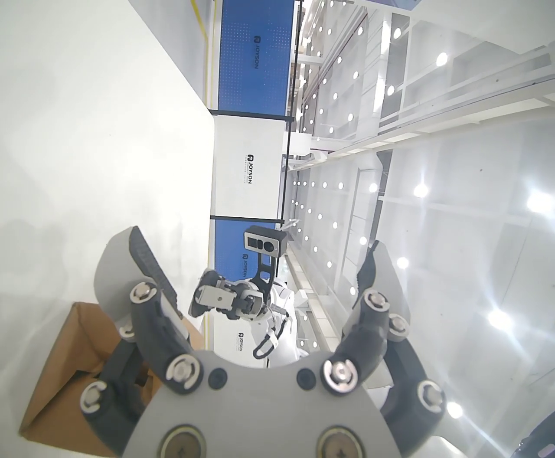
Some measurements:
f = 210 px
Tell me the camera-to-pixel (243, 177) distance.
roughly 288cm
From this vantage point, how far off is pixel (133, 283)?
roughly 9cm
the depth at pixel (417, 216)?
roughly 436cm
